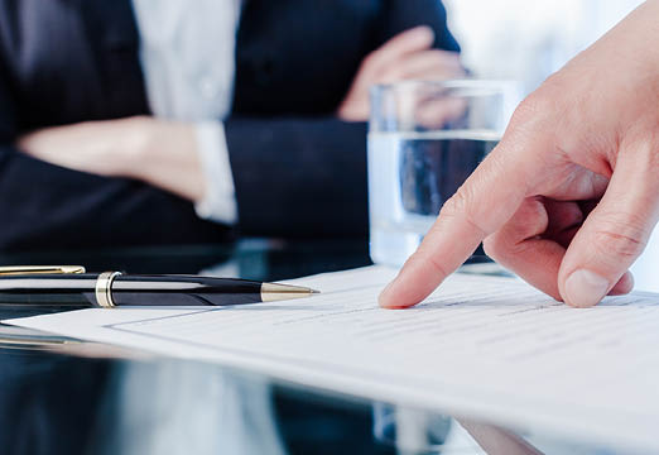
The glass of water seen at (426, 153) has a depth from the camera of 566mm.
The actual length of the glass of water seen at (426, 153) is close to 105mm.
